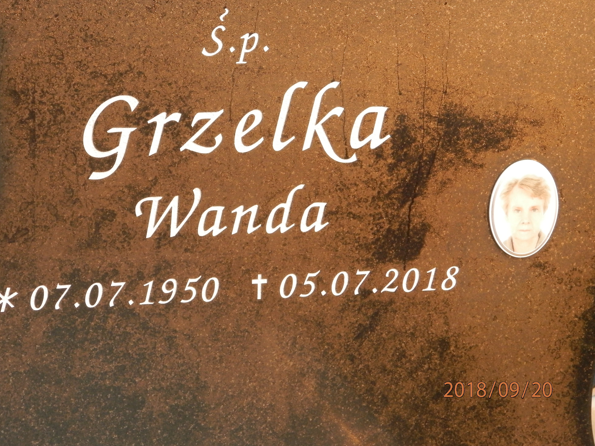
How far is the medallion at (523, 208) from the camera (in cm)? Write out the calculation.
Edge pixels: (523, 159), (523, 257)
True size ≈ 14.4 cm
Size in pixels = 257 - 159 = 98 px
Focal length ≈ 2160 px
Distance = focal length · true size / size in pixels = 2160 · 14.4 / 98 = 317.4 cm
